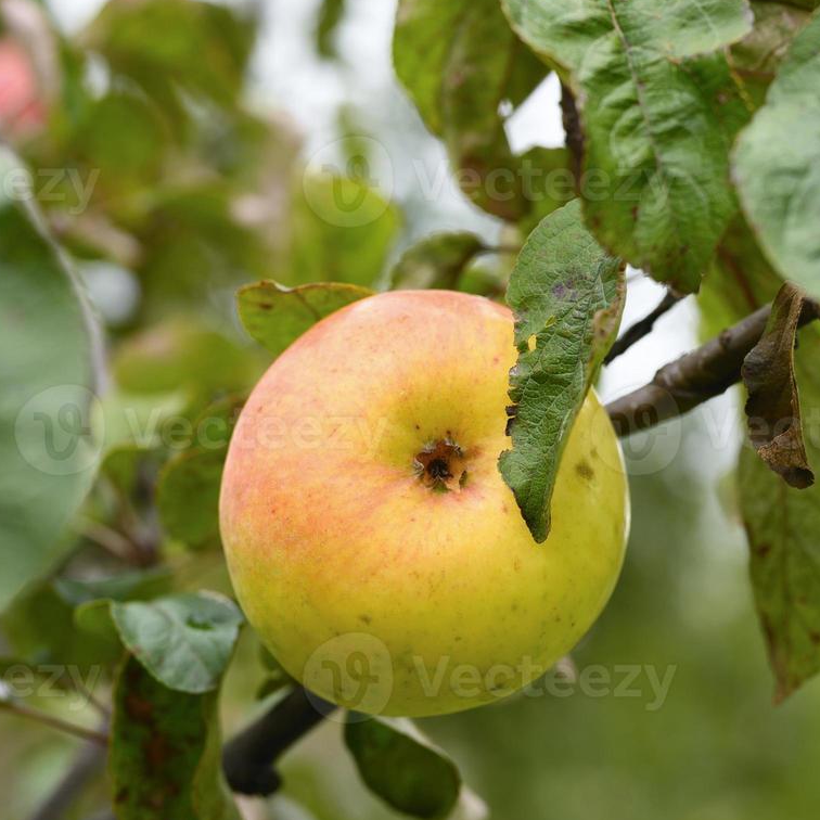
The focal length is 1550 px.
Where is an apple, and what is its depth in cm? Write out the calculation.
Location: (412, 512)
Edges: (329, 317), (489, 701)
Span in the image = √((489 - 329)² + (701 - 317)²) = 416 px
Actual span ≈ 7.4 cm
Depth = focal length · actual span / span in the image = 1550 · 7.4 / 416 = 27.6 cm
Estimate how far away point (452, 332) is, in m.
0.283
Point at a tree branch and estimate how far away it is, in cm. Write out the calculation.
Location: (695, 374)
Edges: (614, 427), (810, 300)
Span in the image = √((810 - 614)² + (427 - 300)²) = 234 px
Actual span ≈ 4.4 cm
Depth = focal length · actual span / span in the image = 1550 · 4.4 / 234 = 29.1 cm
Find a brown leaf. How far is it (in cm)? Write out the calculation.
Location: (777, 394)
Edges: (780, 290), (780, 476)
Span in the image = 476 - 290 = 186 px
Actual span ≈ 3.0 cm
Depth = focal length · actual span / span in the image = 1550 · 3.0 / 186 = 25.0 cm
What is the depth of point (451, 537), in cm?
26.6
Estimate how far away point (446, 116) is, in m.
0.359
